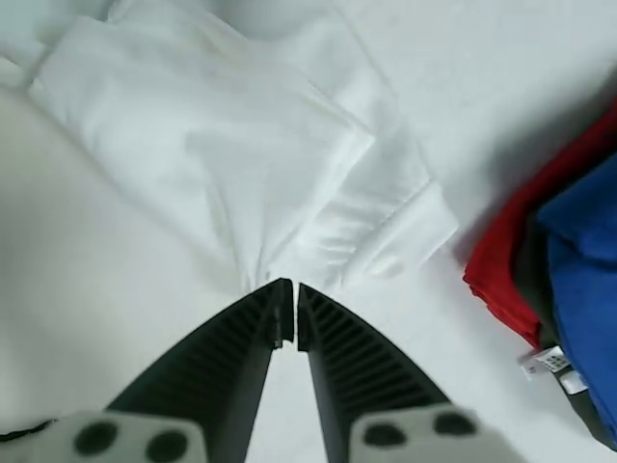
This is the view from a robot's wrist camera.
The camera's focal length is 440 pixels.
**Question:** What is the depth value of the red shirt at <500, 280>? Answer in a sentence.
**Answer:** The red shirt at <500, 280> lies at roughly 20.7 centimeters from the camera.

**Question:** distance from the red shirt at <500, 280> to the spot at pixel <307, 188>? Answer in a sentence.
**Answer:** The distance from the red shirt at <500, 280> to the spot at pixel <307, 188> is 10.1 centimeters.

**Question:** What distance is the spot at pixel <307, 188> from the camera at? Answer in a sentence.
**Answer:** The spot at pixel <307, 188> has a depth from the camera of 20.0 centimeters.

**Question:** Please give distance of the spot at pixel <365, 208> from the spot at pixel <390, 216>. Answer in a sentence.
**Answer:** The real-world distance between the spot at pixel <365, 208> and the spot at pixel <390, 216> is approximately 1.2 centimeters.

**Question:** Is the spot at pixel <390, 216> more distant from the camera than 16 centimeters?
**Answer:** Yes

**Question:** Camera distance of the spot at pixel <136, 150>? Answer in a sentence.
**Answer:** The camera sees the spot at pixel <136, 150> at a depth of 19.9 centimeters.

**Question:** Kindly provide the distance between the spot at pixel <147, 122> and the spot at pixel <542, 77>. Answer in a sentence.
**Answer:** Taking depth into account, the spot at pixel <147, 122> and the spot at pixel <542, 77> are 18.2 centimeters apart.

